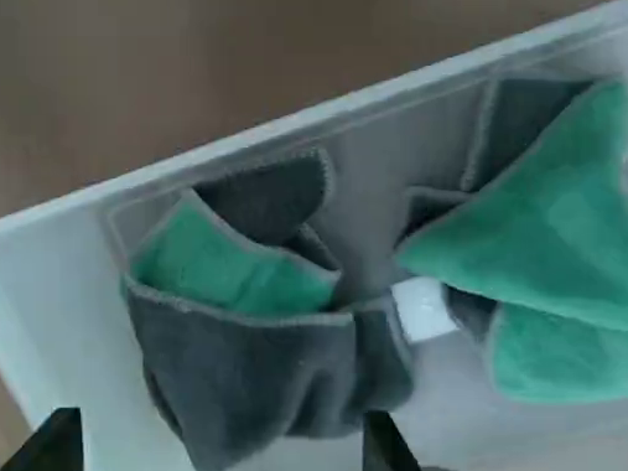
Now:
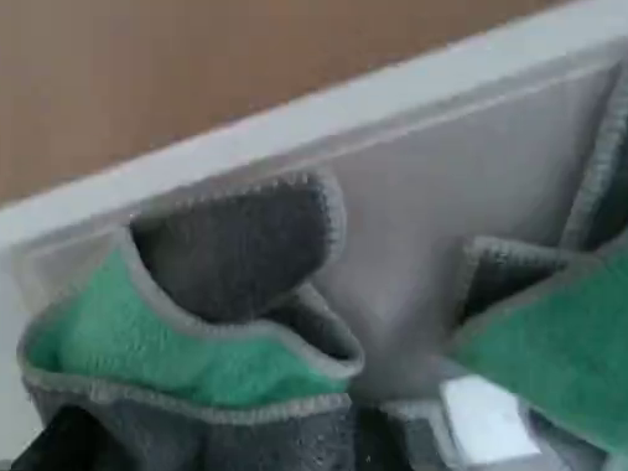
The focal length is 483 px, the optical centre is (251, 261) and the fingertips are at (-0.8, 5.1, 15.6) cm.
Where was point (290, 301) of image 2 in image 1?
[297, 235]
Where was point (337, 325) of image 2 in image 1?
[325, 251]
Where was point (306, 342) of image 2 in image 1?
[308, 260]
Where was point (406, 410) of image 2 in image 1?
[370, 306]
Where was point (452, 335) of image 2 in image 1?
[397, 248]
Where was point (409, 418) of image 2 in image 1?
[371, 311]
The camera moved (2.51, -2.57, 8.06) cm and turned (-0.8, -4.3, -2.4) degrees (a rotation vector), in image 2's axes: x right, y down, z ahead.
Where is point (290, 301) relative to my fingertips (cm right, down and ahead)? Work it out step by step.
Match in image 1: (297, 235)
Lens distortion: small
With the camera's turn undone = (297, 235) rotated by (0.8, 4.3, 2.4) degrees = (335, 231)
Shift in y = 231 - 301 = -70 px
Pixels from centre = 231 - 261 = -30 px
Depth = (focal length × move down - pixels from centre × move ahead) / shift = (483 × (-2.57) - (-30) × 8.06) / (-70) = (-1241.31 - (-241.8)) / (-70) = -999.51 / (-70) = 14.3 cm
Right of the camera = (x - centre x) × depth / focal length = (290 - 251) × 14.3 / 483 = 1.2 cm
Down from the camera = (y - centre y) × depth / focal length = (301 - 261) × 14.3 / 483 = 1.2 cm
From the fingertips = (right, down, depth) - fingertips = (1.2, 1.2, 14.3) - (-0.8, 5.1, 15.6) = (2.0, -3.9, -1.3) cm
Between the fingers? no
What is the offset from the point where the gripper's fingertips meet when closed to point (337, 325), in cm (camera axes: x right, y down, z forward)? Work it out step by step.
Match in image 1: (325, 251)
Lens distortion: small
With the camera's turn undone = (325, 251) rotated by (0.8, 4.3, 2.4) degrees = (363, 248)
Shift in y = 248 - 325 = -77 px
Pixels from centre = 248 - 261 = -13 px
Depth = (focal length × move down - pixels from centre × move ahead) / shift = (483 × (-2.57) - (-13) × 8.06) / (-77) = (-1241.31 - (-104.78)) / (-77) = -1136.53 / (-77) = 14.8 cm
Right of the camera = (x - centre x) × depth / focal length = (337 - 251) × 14.8 / 483 = 2.6 cm
Down from the camera = (y - centre y) × depth / focal length = (325 - 261) × 14.8 / 483 = 2.0 cm
From the fingertips = (right, down, depth) - fingertips = (2.6, 2.0, 14.8) - (-0.8, 5.1, 15.6) = (3.4, -3.1, -0.8) cm
Between the fingers? no
